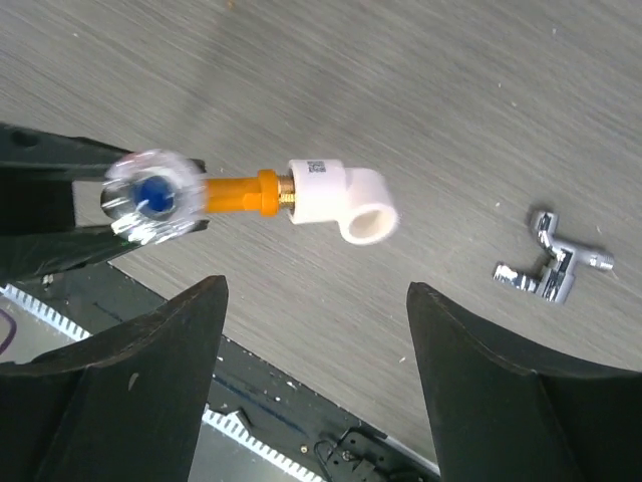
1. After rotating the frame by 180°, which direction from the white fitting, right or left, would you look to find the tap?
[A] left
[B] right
[A] left
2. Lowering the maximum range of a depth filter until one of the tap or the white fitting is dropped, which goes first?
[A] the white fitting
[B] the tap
[B] the tap
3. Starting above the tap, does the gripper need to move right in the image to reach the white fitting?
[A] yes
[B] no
[B] no
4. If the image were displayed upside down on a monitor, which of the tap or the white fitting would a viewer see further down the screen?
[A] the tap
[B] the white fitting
[B] the white fitting
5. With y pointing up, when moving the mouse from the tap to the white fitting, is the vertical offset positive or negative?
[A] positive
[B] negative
[A] positive
